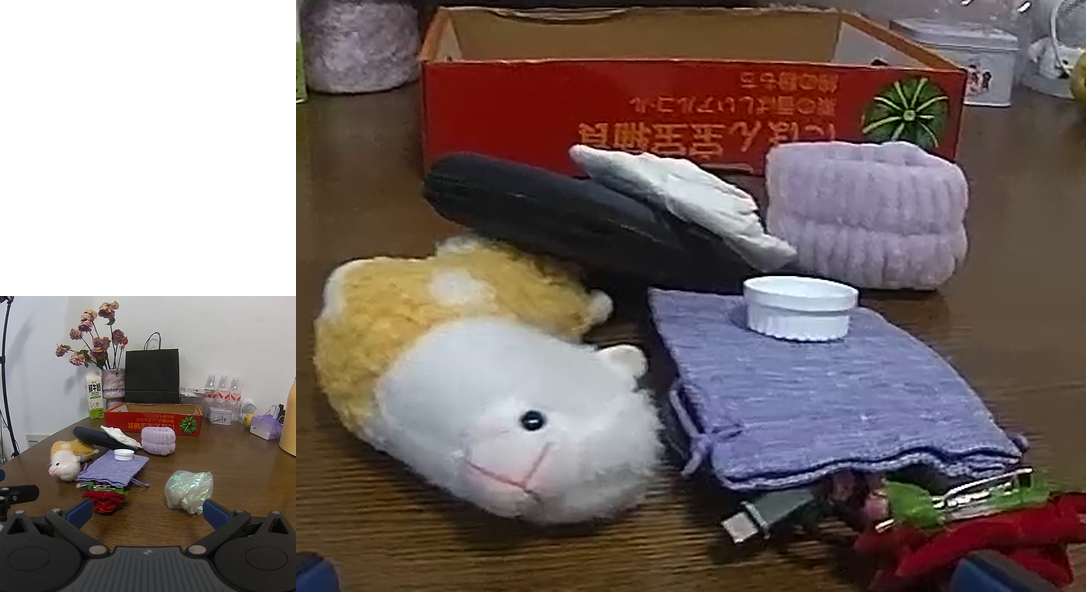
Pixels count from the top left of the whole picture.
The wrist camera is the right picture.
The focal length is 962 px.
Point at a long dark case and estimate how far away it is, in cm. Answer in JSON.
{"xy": [574, 227], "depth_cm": 32.6}
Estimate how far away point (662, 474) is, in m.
0.296
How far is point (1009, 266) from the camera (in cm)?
45.7
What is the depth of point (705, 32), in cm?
73.8
